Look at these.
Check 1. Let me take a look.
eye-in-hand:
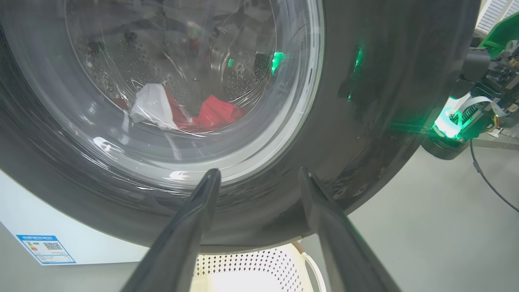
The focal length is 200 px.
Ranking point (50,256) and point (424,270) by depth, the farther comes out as point (424,270).
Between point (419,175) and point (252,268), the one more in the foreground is point (252,268).
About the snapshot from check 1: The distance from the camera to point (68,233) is 0.358 m.
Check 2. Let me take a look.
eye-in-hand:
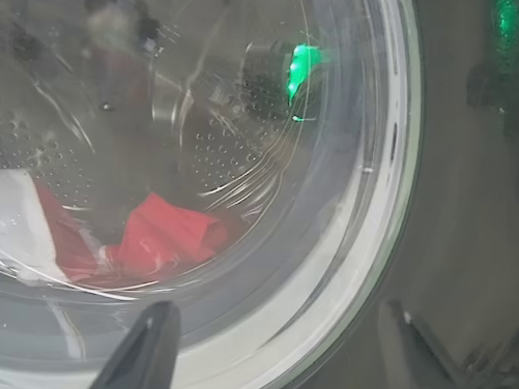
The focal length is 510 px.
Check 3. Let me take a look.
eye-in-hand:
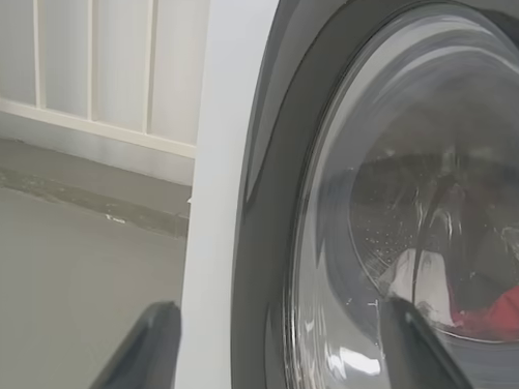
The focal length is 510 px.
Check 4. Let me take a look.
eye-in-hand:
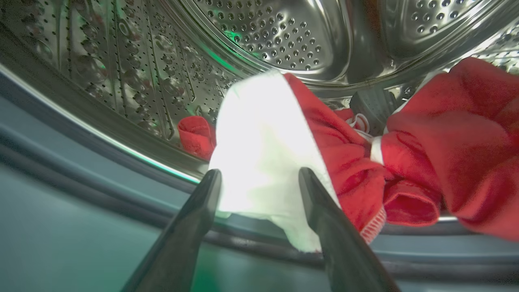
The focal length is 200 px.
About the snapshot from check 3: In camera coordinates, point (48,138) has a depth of 1.519 m.
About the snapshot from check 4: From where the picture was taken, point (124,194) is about 0.109 m away.
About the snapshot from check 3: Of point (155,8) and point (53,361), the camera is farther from point (155,8).
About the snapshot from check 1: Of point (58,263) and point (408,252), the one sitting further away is point (408,252).
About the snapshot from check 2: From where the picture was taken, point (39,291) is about 0.341 m away.
